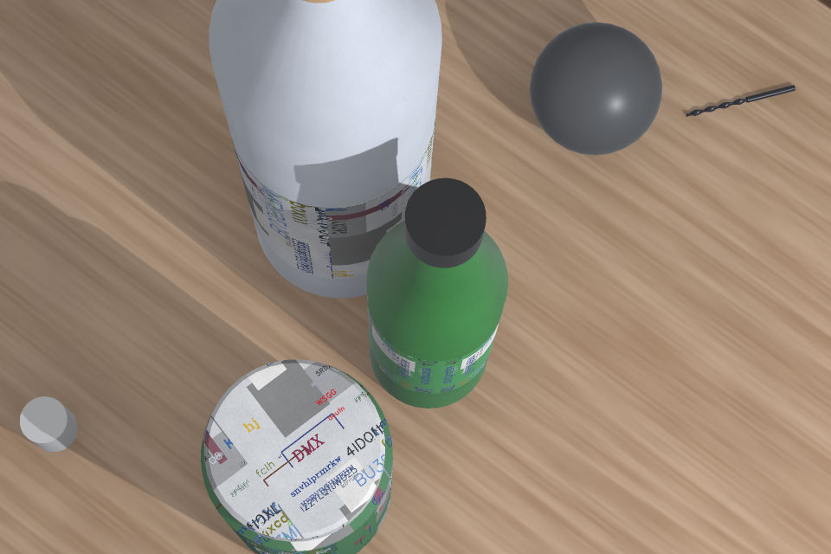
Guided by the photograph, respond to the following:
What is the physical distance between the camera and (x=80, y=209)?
837mm

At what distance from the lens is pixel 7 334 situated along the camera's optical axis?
0.820 meters

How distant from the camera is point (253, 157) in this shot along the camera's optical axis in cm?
65.3

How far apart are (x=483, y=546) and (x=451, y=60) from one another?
25.5 centimetres

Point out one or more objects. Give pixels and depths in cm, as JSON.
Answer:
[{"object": "ball", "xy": [595, 88], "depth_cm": 79.1}]

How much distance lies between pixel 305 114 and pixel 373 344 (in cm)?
18.4

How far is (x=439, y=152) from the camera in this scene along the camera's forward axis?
33.41 inches

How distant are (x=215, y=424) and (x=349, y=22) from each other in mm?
202

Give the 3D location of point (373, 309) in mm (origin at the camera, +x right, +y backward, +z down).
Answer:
(-18, -684, 14)

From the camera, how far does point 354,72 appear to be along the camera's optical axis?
1.902ft

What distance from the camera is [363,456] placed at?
0.682 metres

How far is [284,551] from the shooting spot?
698 millimetres

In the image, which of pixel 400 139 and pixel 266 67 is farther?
pixel 400 139

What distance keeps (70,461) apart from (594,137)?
0.304m

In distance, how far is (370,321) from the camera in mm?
723

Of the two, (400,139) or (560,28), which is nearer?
(400,139)

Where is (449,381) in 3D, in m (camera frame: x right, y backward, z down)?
(0.016, -0.751, 0.048)

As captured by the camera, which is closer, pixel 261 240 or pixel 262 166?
pixel 262 166
